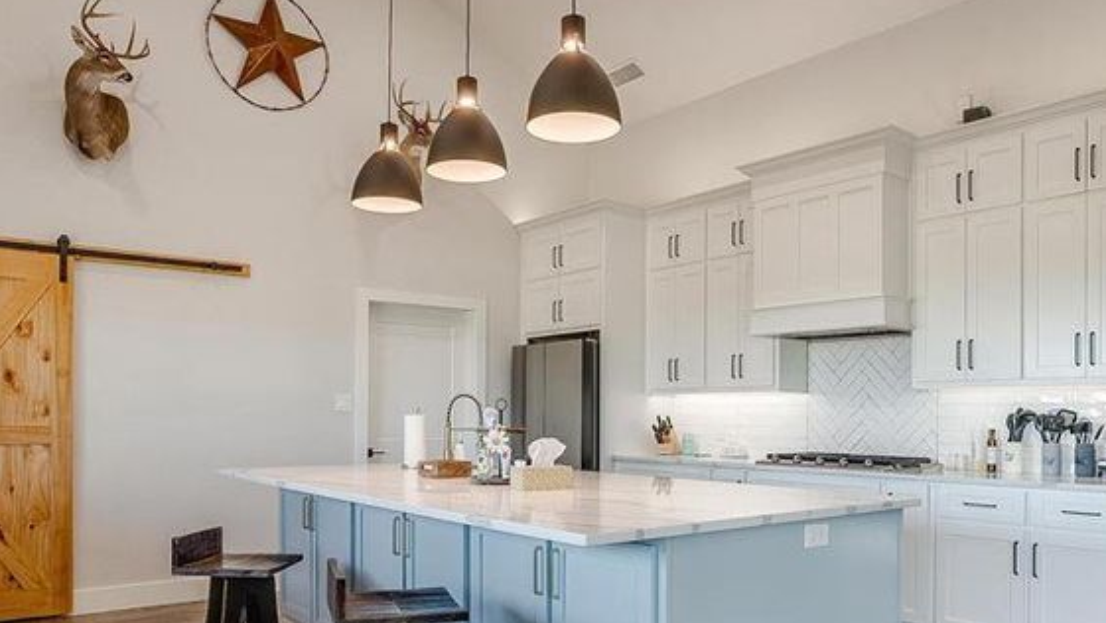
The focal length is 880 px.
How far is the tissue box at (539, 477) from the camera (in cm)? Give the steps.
Opposite edges: (509, 479), (576, 477)
Physical span ~ 24.8 cm
Apparent span = sqrt((576 - 509)**2 + (479 - 477)**2) = 67 px
Depth = focal length * physical span / apparent span = 880 * 24.8 / 67 = 325.7 cm
